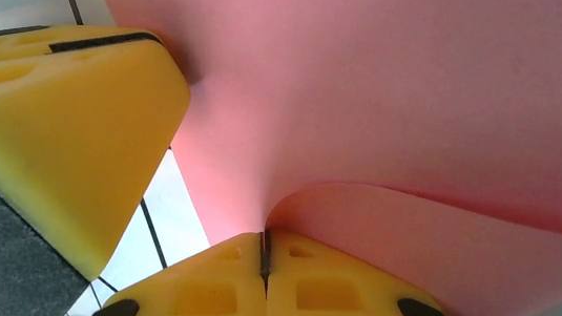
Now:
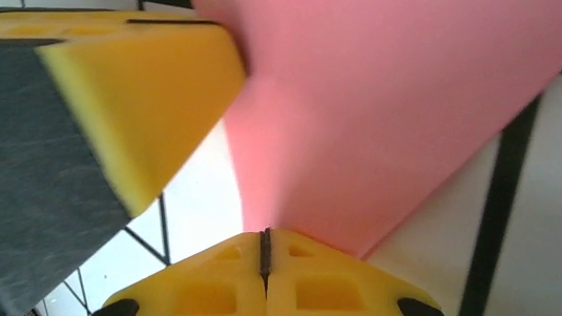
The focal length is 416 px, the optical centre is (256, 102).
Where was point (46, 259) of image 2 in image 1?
moved
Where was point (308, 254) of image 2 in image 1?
on the gripper
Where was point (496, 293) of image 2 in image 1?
out of view
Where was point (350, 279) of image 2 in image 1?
on the gripper
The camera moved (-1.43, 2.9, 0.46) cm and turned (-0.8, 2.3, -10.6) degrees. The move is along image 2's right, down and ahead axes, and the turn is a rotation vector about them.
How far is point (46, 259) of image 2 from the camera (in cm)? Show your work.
Same point in image 1: it moved, so can't triangulate
Estimated depth: about 7.7 cm
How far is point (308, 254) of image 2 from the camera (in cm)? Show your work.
Same point in image 1: it moves with the camera, so can't triangulate
Estimated depth: about 7.8 cm
